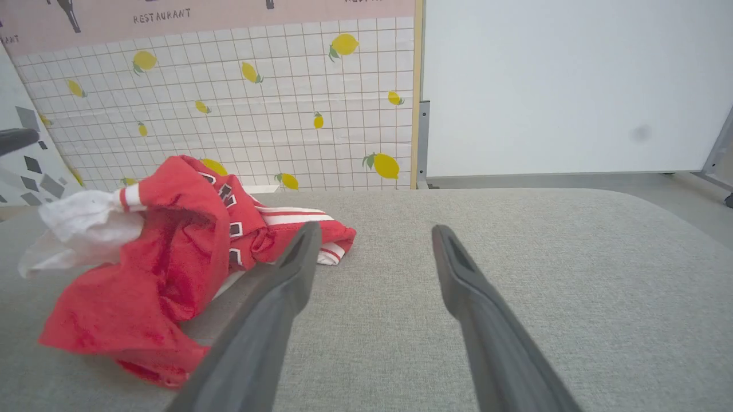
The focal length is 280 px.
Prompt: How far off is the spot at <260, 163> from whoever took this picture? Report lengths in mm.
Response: 952 mm

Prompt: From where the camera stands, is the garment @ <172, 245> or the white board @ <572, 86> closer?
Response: The garment

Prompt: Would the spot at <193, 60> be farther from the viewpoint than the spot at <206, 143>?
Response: No

